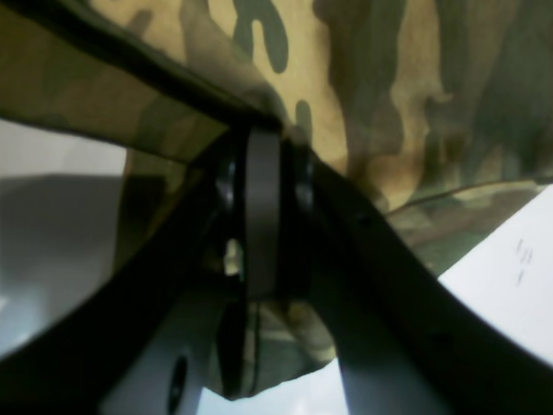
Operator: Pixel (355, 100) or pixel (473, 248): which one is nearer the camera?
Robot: pixel (355, 100)
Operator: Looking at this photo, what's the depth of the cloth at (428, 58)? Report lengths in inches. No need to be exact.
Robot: 5
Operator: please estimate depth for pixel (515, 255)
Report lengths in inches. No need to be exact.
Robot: 6
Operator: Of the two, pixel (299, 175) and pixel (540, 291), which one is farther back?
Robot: pixel (540, 291)
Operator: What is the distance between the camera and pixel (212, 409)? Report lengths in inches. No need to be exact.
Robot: 5
